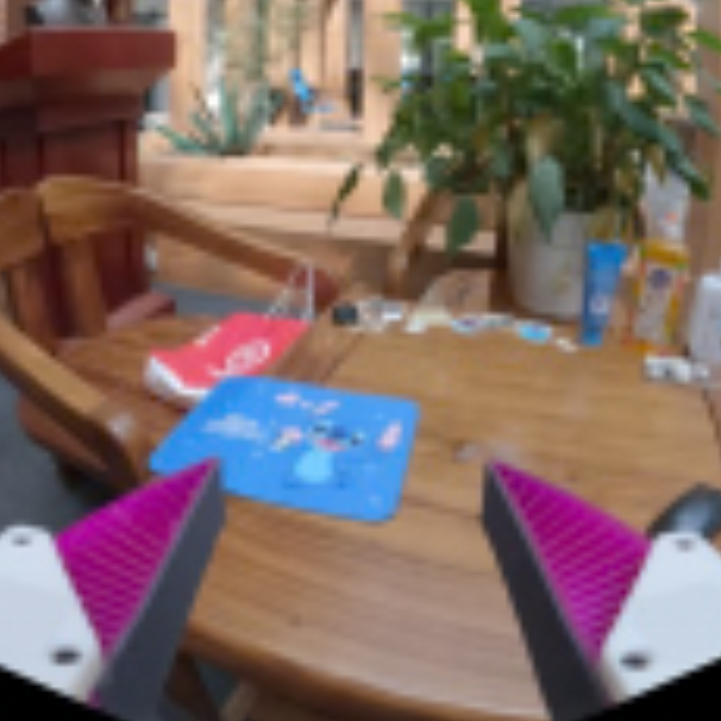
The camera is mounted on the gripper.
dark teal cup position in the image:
No dark teal cup in view
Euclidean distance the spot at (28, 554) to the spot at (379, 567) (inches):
15.1
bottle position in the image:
(717, 310)
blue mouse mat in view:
Yes
